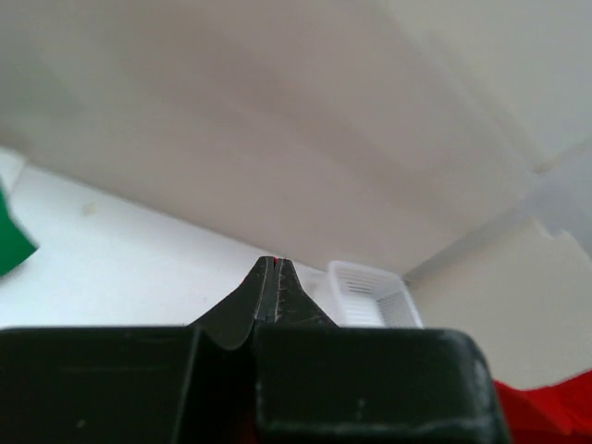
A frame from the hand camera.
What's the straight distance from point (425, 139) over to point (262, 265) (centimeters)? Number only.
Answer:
65.8
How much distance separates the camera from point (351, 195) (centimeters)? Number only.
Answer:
79.7
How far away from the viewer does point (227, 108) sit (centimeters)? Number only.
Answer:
58.6
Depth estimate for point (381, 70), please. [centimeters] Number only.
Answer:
57.5
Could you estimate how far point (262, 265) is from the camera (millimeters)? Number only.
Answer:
132
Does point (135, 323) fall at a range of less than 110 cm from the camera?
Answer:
Yes.
